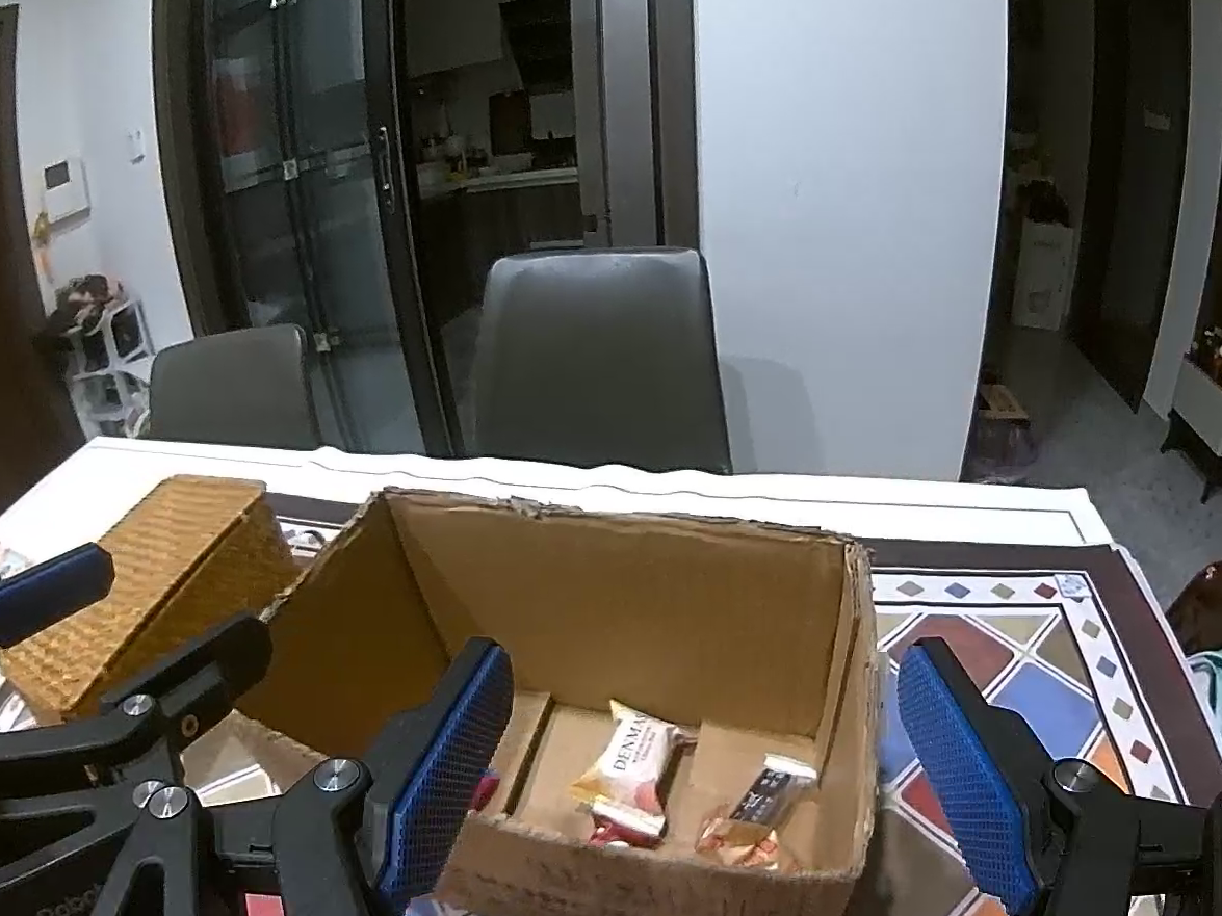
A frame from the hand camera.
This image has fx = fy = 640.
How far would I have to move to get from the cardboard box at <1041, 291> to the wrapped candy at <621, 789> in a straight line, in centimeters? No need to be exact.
345 centimetres

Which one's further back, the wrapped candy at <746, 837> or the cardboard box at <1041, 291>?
the cardboard box

